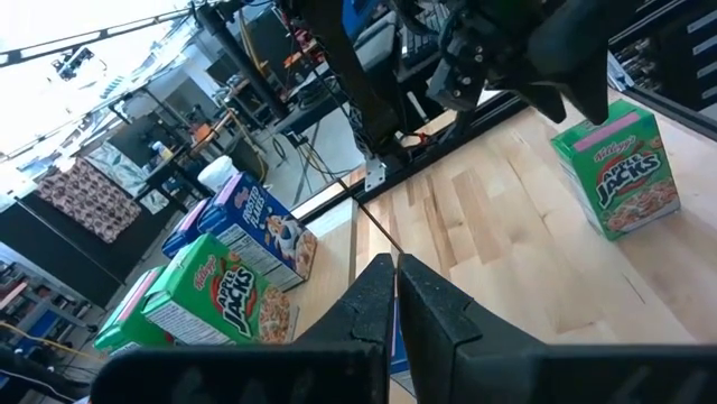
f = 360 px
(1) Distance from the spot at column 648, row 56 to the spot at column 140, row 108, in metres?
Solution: 5.504 m.
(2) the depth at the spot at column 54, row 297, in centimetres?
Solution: 447.2 cm.
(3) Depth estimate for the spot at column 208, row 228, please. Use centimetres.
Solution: 35.9 cm.
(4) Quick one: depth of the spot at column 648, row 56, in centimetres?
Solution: 59.7 cm.
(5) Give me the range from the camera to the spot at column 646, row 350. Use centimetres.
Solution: 3.5 cm.
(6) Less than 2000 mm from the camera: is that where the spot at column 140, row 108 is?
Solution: No.
